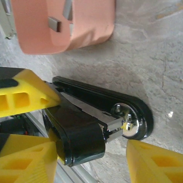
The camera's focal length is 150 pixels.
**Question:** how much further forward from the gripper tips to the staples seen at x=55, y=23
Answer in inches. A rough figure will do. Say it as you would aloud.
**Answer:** five inches

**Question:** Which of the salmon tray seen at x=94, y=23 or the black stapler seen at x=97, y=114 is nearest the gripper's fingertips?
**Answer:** the black stapler

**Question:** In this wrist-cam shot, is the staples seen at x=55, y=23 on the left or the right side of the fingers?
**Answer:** left

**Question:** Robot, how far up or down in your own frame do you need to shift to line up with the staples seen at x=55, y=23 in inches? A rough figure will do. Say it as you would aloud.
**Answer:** three inches up

